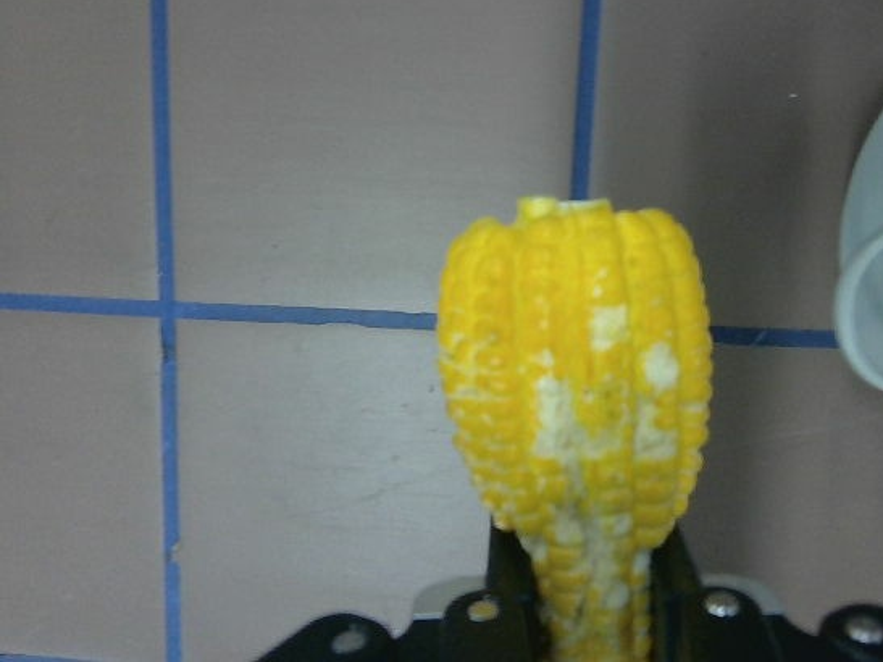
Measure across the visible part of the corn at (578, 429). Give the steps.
Actual span ≈ 4.3 cm
Edges: (457, 429), (706, 429)
Span in pixels = 706 − 457 = 249 px
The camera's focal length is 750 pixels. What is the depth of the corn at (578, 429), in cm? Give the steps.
Depth = focal length × actual span / span in pixels = 750 × 4.3 / 249 = 13.0 cm
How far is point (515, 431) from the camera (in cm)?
12.5
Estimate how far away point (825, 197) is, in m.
0.404
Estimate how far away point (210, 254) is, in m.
0.433
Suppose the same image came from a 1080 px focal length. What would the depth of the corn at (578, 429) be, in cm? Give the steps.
Depth = focal length × actual span / span in pixels = 1080 × 4.3 / 249 = 18.7 cm
